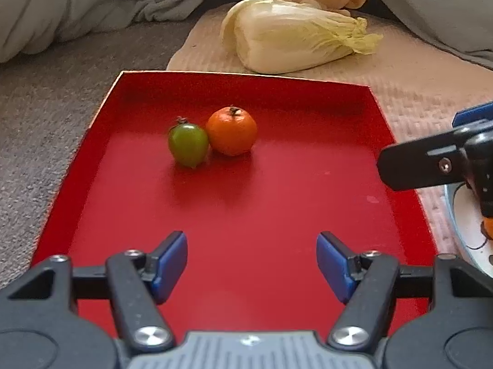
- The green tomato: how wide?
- I'd put it at 0.034 metres.
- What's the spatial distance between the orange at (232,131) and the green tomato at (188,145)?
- My estimate is 0.035 metres.
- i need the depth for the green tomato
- 0.249 metres or so.
